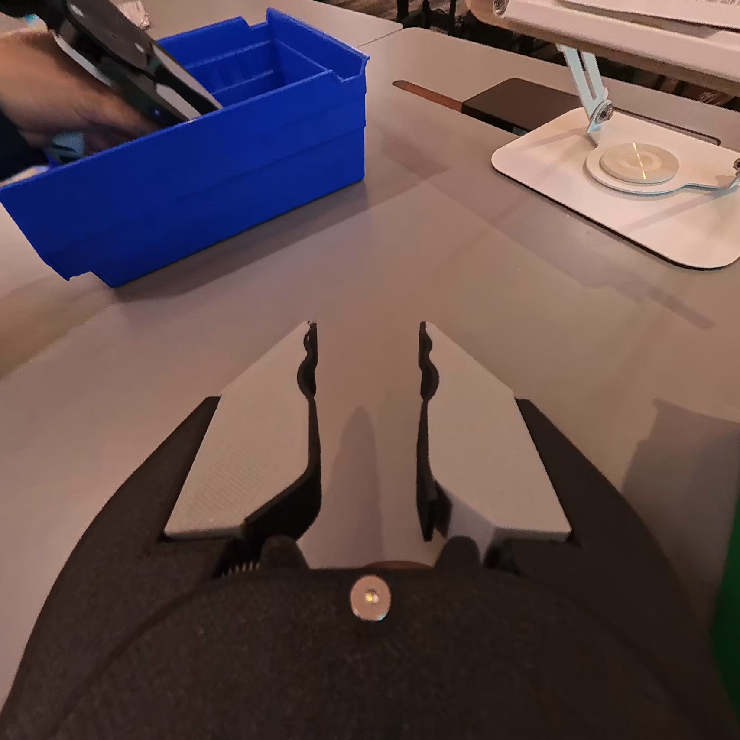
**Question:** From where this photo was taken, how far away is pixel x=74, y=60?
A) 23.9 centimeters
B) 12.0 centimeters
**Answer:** A

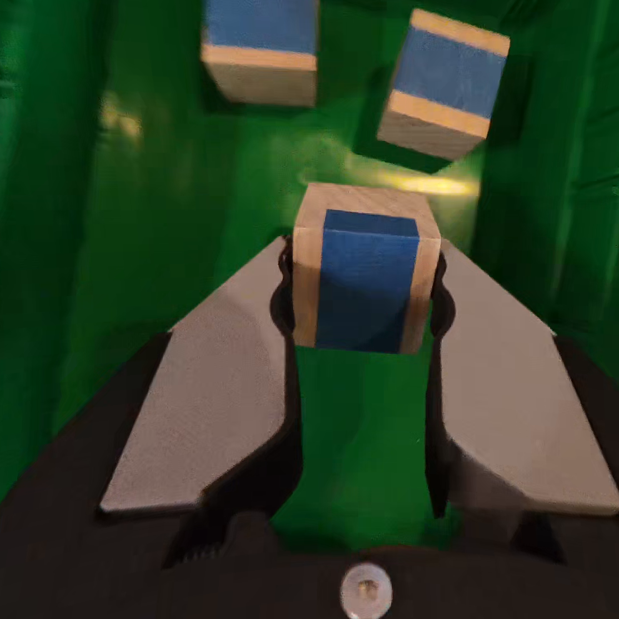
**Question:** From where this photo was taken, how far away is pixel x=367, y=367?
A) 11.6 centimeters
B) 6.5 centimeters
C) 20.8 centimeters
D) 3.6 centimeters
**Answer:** C

